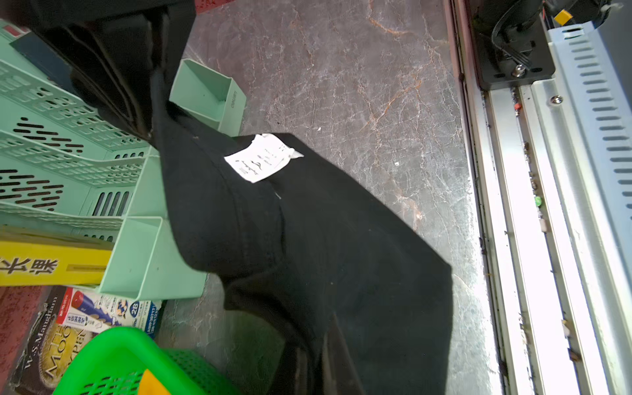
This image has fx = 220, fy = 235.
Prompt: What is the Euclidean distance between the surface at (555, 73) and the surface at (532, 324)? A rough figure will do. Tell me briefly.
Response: Roughly 263 mm.

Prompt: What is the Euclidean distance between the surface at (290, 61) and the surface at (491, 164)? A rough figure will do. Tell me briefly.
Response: Roughly 353 mm.

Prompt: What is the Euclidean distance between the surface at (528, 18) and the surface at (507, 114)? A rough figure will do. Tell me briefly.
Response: Roughly 109 mm.

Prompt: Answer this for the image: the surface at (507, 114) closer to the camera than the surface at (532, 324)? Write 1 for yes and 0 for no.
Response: 0

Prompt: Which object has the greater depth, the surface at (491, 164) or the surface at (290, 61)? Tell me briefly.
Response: the surface at (290, 61)

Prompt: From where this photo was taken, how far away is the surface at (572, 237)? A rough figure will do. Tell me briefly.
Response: Depth: 206 mm.

